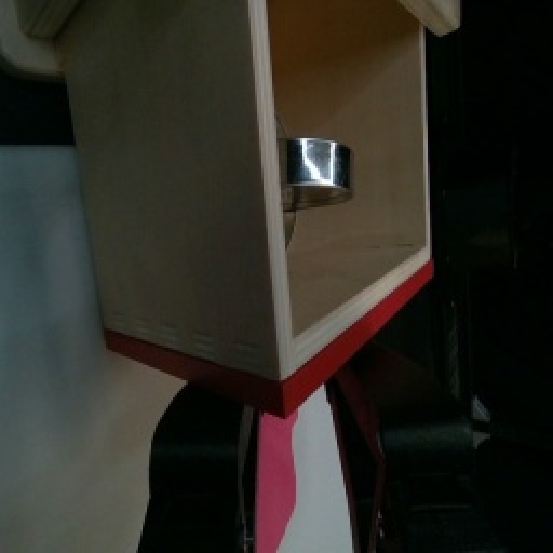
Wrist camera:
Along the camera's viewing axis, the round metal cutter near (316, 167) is 117 millimeters out.
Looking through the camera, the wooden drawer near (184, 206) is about 92 millimeters away.
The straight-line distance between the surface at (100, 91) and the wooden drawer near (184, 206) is 48 millimeters.
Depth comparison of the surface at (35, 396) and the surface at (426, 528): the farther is the surface at (35, 396).
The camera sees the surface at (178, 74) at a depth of 84 millimeters.
